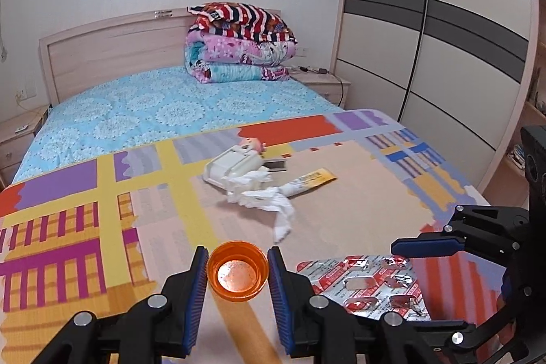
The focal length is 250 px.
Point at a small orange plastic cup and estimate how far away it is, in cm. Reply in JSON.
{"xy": [238, 276], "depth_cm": 11.8}
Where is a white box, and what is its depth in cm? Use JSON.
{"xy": [235, 165], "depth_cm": 27.6}
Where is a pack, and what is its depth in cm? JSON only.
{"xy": [365, 284], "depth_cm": 14.2}
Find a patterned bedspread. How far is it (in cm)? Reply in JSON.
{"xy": [68, 260], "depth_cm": 20.0}
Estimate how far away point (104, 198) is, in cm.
26.3
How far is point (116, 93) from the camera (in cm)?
128.3
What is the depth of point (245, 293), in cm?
11.3
